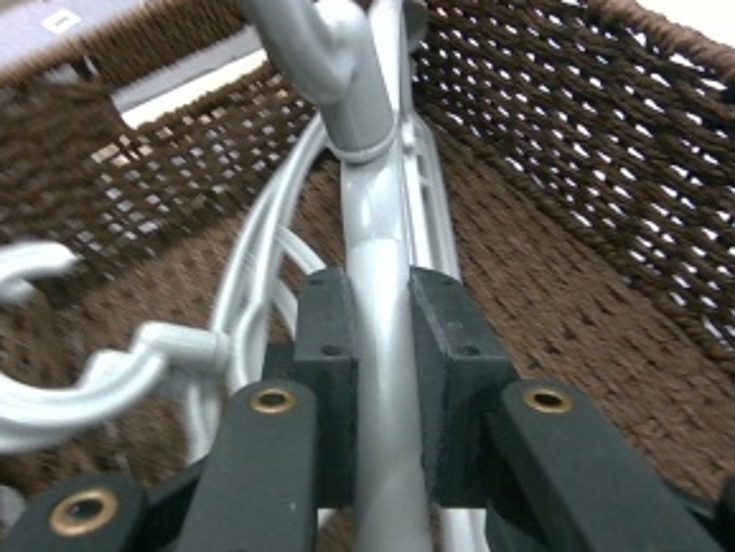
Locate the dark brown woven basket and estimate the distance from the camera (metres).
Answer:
(682,225), 0.225 metres

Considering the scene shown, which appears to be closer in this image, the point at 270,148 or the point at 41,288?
the point at 41,288

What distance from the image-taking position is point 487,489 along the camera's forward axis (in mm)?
80

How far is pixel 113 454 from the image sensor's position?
0.231 metres

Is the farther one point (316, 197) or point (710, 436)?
point (316, 197)

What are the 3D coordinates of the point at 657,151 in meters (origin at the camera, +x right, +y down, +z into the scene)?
(0.111, -0.048, 0.218)

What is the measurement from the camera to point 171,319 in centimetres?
27.4

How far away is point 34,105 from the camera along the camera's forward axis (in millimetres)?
232

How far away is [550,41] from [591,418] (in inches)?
8.16

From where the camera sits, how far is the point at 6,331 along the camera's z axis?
0.203 metres

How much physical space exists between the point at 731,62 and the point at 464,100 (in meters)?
0.148

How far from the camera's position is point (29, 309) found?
0.244 m

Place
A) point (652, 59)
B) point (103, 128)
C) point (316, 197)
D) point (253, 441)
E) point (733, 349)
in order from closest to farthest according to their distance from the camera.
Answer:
point (253, 441) < point (652, 59) < point (733, 349) < point (103, 128) < point (316, 197)

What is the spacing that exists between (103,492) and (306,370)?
2.9 centimetres

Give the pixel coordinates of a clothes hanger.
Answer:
(380, 352)

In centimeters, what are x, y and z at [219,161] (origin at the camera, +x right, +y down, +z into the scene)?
(-8.4, -6.5, 30.6)

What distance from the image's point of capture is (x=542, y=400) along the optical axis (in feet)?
0.245

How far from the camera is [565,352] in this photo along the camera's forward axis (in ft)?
0.804

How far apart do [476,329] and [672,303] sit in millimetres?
200
